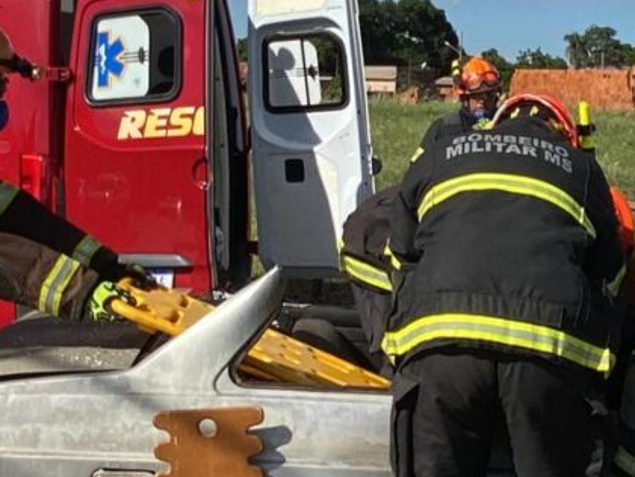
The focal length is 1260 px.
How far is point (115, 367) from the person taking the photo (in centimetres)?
352

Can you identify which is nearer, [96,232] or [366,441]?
[366,441]

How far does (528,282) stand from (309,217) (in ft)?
17.0

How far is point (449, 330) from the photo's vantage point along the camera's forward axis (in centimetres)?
304

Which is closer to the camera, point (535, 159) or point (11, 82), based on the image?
point (535, 159)

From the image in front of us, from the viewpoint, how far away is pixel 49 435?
338 centimetres

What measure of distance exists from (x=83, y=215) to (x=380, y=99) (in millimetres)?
37272

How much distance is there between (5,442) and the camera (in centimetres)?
340

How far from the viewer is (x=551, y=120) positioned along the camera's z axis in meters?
3.92

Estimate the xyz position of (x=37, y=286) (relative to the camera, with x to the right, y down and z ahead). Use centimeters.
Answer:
(-75, 13, 349)

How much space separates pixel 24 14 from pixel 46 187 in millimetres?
942

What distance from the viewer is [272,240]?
833cm

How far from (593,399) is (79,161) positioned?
4805 millimetres

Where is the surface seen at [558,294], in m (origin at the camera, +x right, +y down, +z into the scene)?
(0.59, 0.13, 3.03)

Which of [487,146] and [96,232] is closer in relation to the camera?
[487,146]

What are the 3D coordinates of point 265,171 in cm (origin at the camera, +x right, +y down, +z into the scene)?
(-33, -42, 823)

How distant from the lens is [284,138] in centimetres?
817

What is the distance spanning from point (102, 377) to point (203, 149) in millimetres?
3931

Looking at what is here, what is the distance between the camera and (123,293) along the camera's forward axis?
3.58 m

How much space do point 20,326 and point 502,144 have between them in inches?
68.9

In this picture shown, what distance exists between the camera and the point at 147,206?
24.2ft
